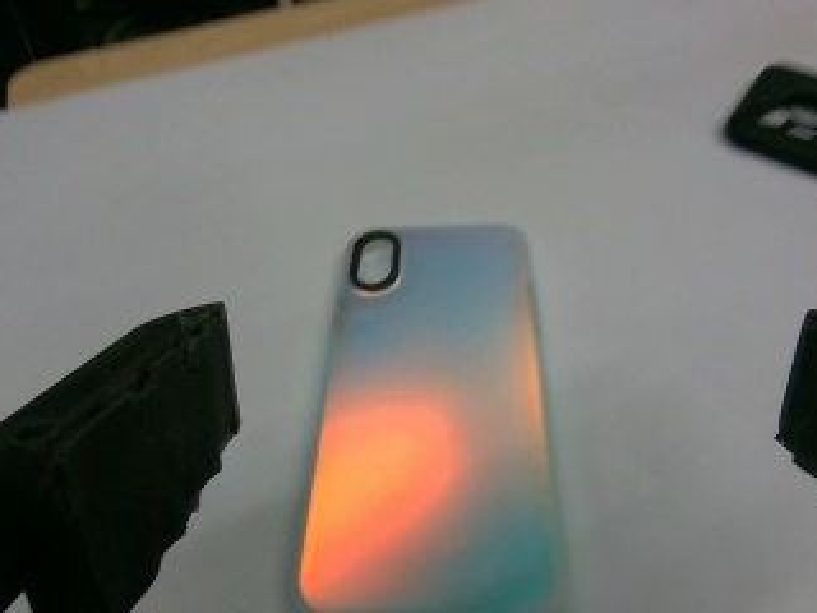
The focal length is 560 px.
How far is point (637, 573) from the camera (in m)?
0.156
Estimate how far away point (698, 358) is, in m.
0.200
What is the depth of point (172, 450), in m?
0.072
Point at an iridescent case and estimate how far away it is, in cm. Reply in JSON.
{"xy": [432, 535], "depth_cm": 16.3}
